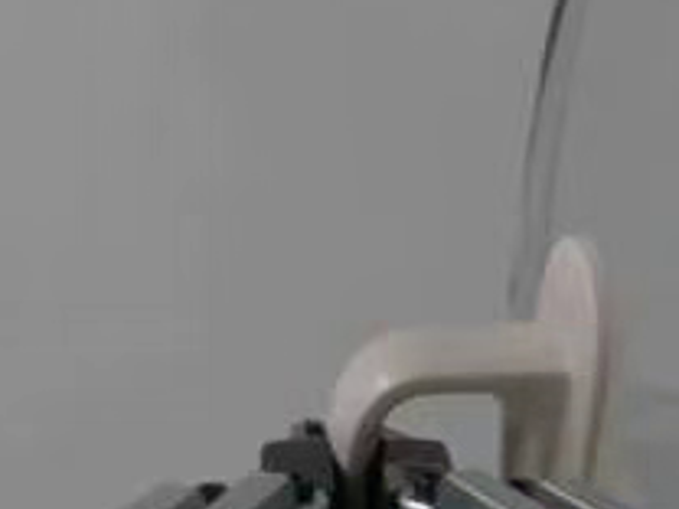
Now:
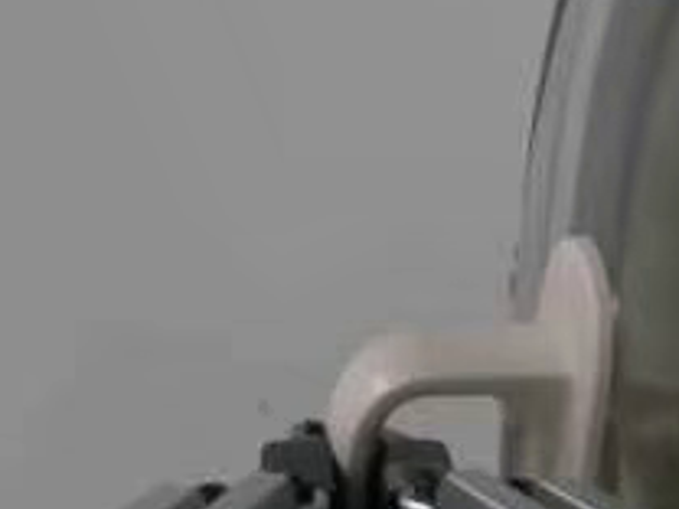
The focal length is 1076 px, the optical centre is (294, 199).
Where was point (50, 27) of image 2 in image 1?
out of view
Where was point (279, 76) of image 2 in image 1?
out of view
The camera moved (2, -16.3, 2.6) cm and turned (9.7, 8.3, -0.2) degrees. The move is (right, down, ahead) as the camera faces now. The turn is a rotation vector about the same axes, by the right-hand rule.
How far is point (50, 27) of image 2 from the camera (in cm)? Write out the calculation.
In image 1: out of view, so can't triangulate
Depth by eye ≈ 50.9 cm
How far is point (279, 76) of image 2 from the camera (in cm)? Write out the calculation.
In image 1: out of view, so can't triangulate
Depth by eye ≈ 51.2 cm
